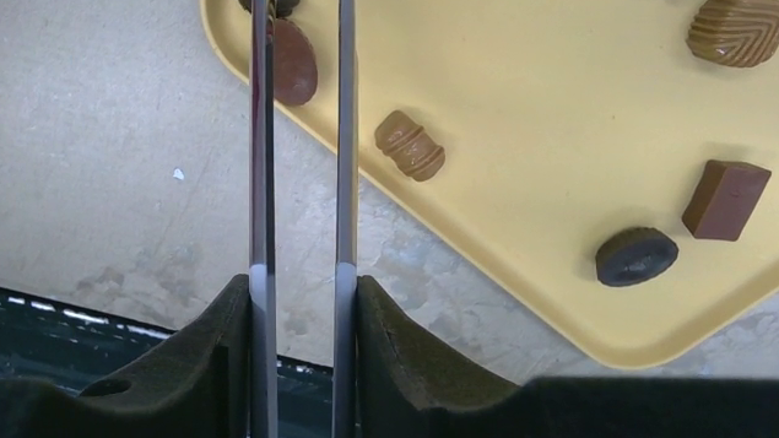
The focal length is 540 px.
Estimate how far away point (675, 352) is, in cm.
28.6
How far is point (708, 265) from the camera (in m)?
0.272
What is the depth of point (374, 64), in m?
0.233
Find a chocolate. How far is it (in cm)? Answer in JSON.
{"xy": [731, 184], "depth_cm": 23.6}
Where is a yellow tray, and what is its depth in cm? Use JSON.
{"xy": [523, 47], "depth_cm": 22.7}
